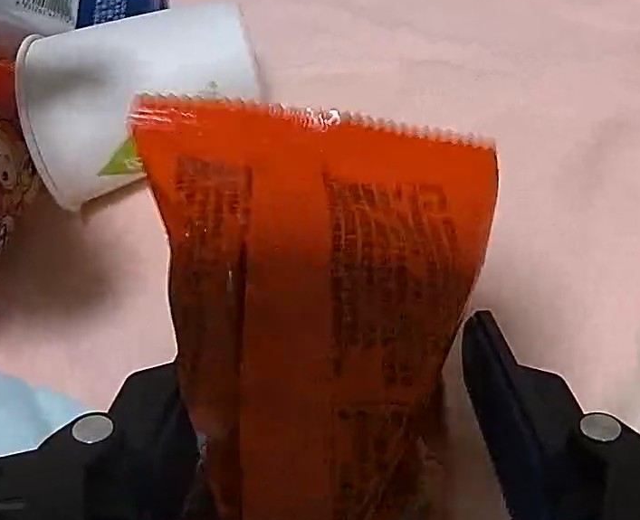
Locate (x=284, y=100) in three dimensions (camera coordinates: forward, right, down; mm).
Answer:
(224, -15, -66)

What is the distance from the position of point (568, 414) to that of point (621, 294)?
0.074 m

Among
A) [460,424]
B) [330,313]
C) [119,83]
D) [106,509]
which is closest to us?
[106,509]

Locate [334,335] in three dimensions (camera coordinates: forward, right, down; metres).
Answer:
(0.090, 0.002, 0.012)

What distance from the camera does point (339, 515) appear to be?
0.099 m

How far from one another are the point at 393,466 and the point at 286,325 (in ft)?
0.118

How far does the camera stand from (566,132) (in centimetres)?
17.8

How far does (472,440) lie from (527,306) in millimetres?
41

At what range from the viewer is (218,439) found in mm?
93

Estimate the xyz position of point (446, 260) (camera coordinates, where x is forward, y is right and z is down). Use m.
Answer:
(0.091, 0.021, 0.000)

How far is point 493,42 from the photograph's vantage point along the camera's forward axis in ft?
0.715

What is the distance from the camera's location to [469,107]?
196mm

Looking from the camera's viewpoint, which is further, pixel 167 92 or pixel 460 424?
pixel 167 92

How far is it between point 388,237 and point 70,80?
0.138m

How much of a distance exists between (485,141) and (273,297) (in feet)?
0.412

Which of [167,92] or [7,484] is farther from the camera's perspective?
[167,92]

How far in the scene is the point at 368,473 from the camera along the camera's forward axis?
9.8cm

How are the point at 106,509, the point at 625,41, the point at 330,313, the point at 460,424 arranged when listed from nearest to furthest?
the point at 106,509
the point at 330,313
the point at 460,424
the point at 625,41

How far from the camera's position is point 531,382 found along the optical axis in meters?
0.093

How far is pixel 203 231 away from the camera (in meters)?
0.084

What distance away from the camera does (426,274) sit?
0.296 ft

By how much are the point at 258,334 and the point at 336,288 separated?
1.4cm

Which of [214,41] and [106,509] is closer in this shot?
[106,509]
